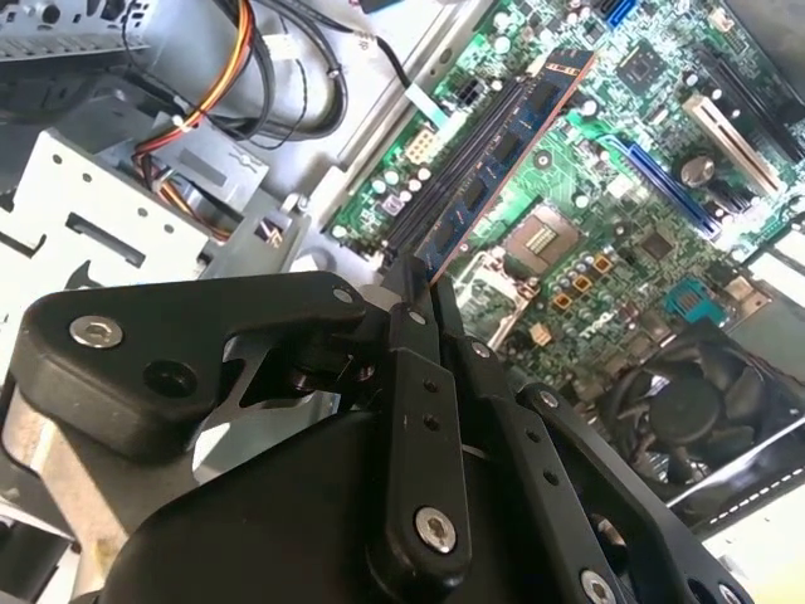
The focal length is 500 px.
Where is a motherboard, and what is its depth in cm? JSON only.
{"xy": [619, 235], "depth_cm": 33.9}
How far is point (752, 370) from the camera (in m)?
0.268
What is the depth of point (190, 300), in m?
0.084
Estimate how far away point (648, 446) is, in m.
0.296
